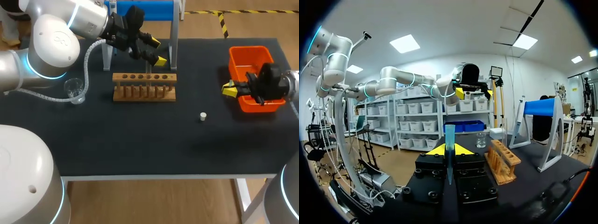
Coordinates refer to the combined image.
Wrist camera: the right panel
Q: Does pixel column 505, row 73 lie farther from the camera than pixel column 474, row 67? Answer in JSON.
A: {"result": true}
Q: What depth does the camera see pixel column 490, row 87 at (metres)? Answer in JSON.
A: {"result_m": 2.00}
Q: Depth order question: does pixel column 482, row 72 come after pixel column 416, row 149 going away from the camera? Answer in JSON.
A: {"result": true}
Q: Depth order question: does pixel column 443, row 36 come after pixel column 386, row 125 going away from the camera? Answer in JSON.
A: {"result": false}
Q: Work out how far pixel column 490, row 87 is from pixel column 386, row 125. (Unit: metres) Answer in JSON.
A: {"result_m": 3.25}
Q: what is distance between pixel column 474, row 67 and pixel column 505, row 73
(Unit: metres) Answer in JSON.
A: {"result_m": 2.73}
